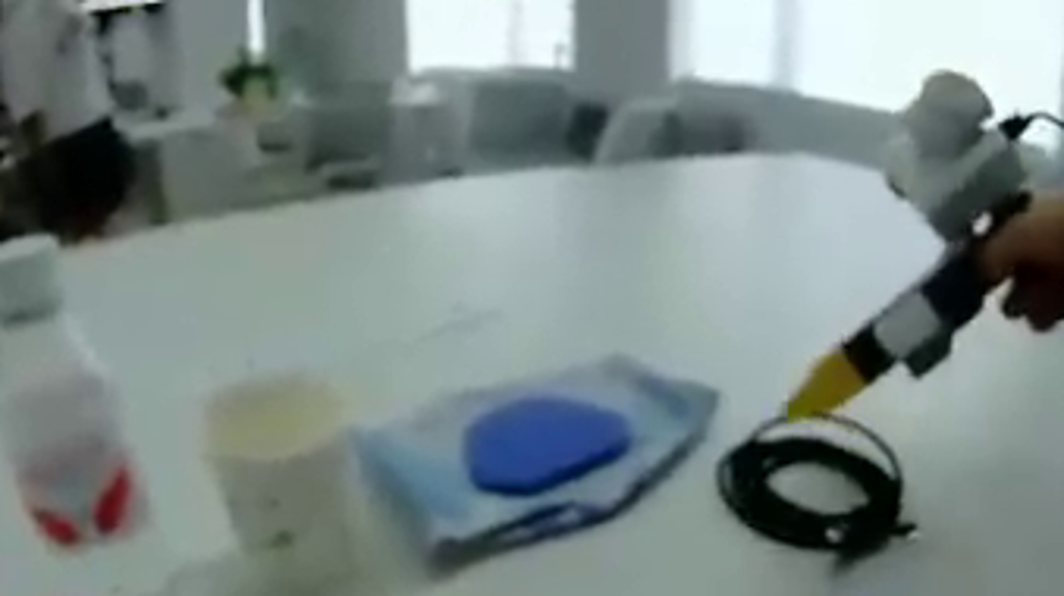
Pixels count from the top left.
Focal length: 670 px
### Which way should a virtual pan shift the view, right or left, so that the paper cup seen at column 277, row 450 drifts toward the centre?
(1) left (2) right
(1)

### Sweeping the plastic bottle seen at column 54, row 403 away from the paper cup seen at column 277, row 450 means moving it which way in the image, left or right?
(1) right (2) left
(2)

